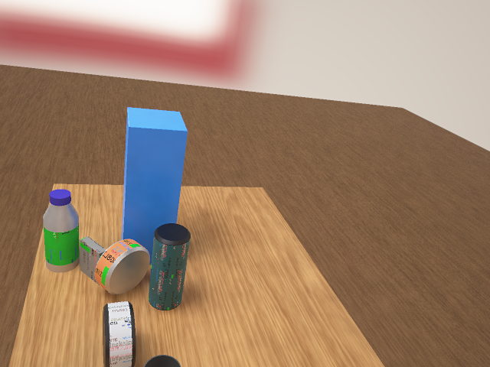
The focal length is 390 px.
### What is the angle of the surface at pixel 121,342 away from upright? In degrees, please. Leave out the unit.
40

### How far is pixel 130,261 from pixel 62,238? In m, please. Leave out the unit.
0.116

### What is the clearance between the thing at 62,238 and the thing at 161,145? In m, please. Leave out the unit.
0.070

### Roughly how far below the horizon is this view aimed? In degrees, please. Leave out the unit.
26

